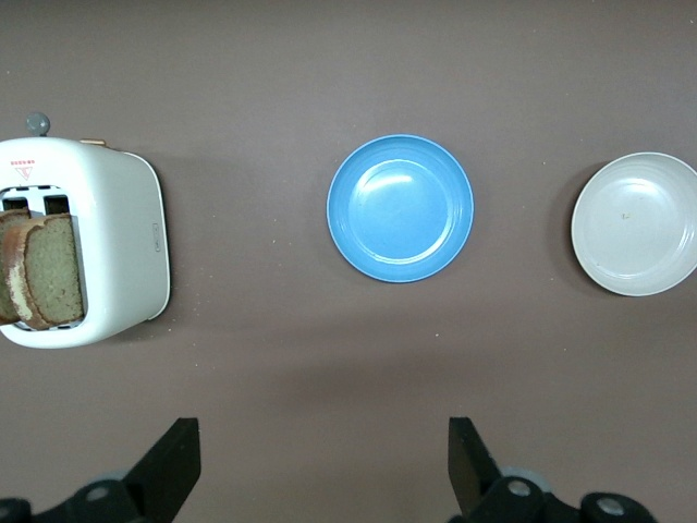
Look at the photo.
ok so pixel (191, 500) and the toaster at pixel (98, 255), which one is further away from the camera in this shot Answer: pixel (191, 500)
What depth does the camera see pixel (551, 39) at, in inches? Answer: 22in
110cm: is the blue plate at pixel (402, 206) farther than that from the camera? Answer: no
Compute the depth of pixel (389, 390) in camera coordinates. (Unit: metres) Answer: 0.62m
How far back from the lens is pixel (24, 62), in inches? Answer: 22in
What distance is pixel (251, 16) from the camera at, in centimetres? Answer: 56cm
